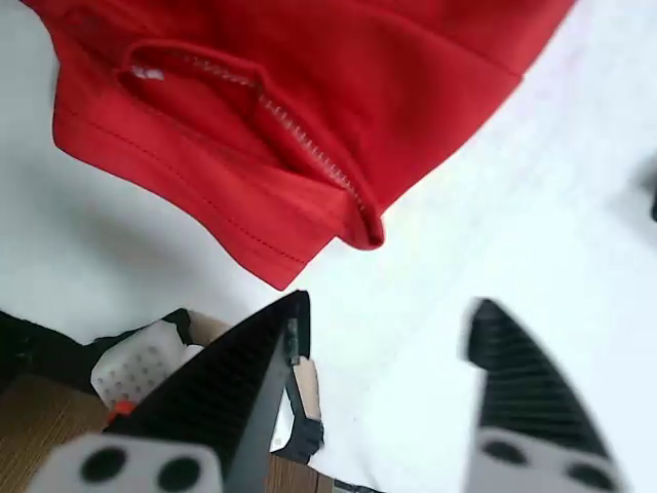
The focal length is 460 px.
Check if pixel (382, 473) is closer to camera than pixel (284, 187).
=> no
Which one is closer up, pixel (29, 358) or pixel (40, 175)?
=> pixel (40, 175)
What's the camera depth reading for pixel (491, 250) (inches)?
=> 7.5
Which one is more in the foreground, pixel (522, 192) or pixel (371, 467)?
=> pixel (522, 192)
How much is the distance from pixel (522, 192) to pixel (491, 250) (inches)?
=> 1.1
